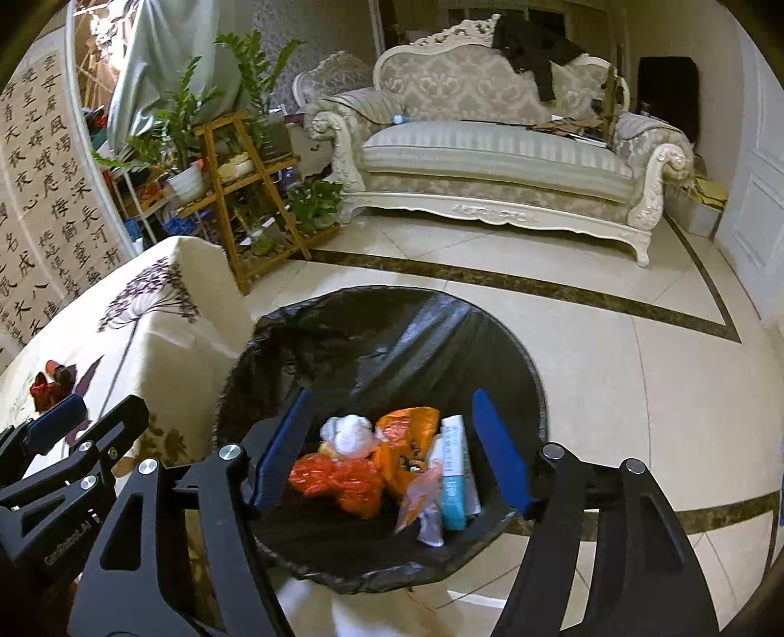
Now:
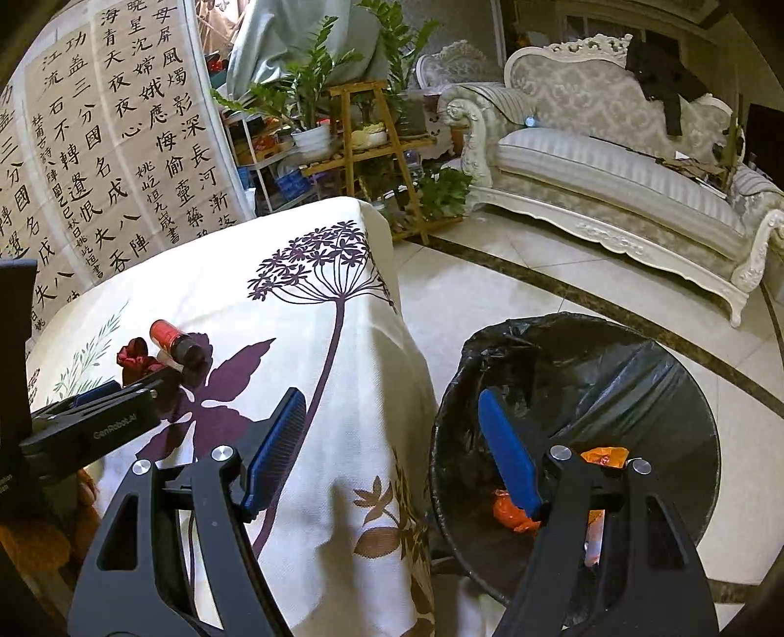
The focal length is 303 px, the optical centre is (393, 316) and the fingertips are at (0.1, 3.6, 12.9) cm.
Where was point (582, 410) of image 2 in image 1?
[376, 377]
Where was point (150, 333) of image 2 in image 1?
[46, 370]
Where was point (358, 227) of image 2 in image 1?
[168, 260]
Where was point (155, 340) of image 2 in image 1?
[47, 374]
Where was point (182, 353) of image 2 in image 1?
[58, 376]
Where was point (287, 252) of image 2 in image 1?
[123, 292]
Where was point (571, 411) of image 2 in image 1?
[366, 380]
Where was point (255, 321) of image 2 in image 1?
[98, 347]
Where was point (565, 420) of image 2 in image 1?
[359, 389]
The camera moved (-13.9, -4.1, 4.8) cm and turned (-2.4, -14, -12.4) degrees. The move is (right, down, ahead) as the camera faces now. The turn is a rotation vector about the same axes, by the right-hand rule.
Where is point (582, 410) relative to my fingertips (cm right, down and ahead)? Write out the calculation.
Same point in image 1: (376, 377)
Lens distortion: too large to triangulate
Depth: about 23.8 cm
Right of the camera: about 18.1 cm
Down from the camera: about 9.0 cm
From the fingertips = (right, down, depth) - fingertips = (18.1, 9.0, 23.8) - (0.1, 3.6, 12.9) = (18.0, 5.4, 10.9) cm
Is that point where the fingertips would close? no
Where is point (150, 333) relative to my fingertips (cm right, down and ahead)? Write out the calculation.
Same point in image 1: (46, 370)
Lens distortion: too large to triangulate
Depth: about 19.2 cm
Right of the camera: about -20.3 cm
Down from the camera: about 1.5 cm
From the fingertips = (right, down, depth) - fingertips = (-20.3, 1.5, 19.2) - (0.1, 3.6, 12.9) = (-20.4, -2.1, 6.3) cm
Is that point where the fingertips would close? no
